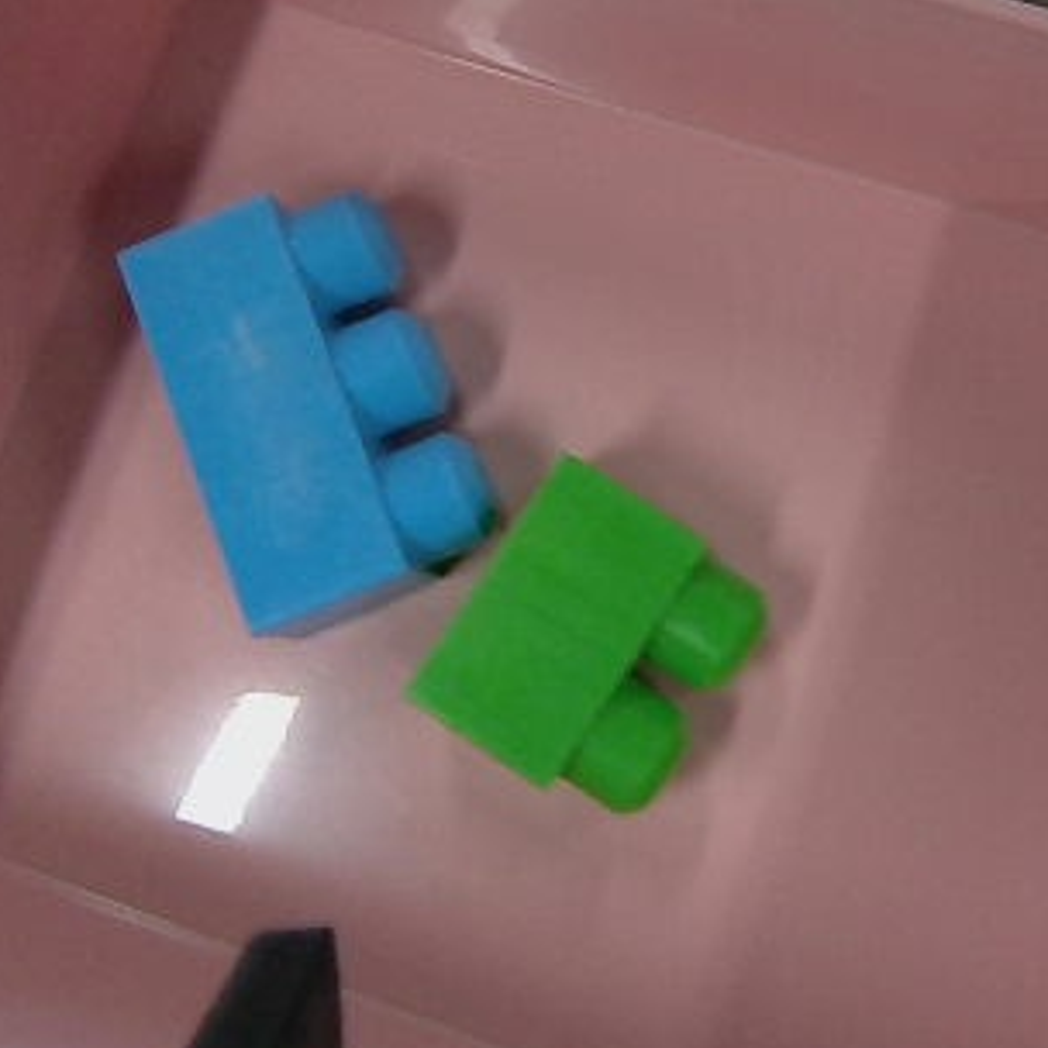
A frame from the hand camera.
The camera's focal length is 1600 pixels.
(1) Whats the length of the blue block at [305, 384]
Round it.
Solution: 10cm
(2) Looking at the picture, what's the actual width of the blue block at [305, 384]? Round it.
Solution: 6cm
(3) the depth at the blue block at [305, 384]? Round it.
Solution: 36cm
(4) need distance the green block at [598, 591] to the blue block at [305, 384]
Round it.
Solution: 8cm
